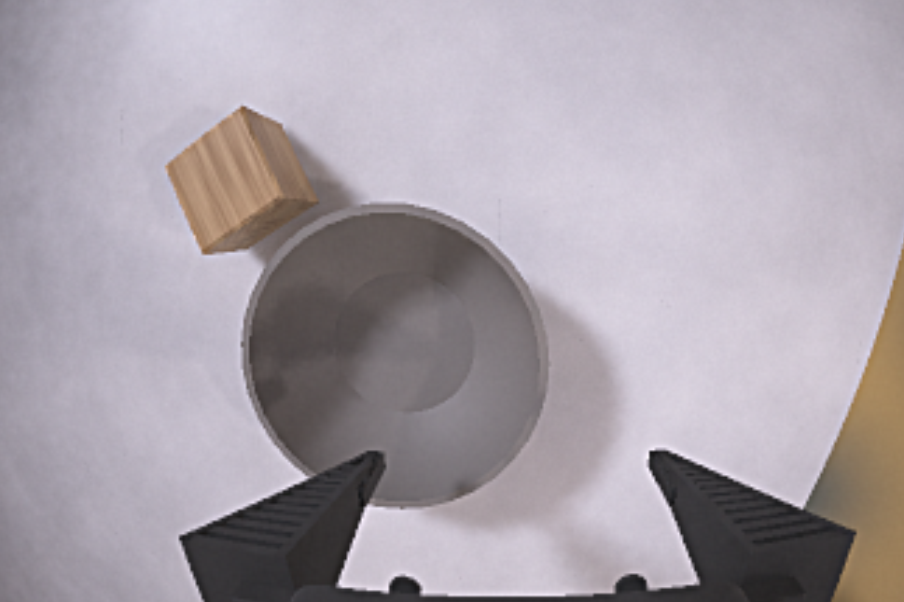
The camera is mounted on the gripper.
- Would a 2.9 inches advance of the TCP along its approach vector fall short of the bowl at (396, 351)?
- no
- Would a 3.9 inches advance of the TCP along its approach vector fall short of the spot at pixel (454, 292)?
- no
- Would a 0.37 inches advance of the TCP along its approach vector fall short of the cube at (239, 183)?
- yes
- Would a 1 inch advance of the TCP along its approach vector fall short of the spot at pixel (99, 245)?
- yes
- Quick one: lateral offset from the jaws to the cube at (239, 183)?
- 3.5 inches to the left
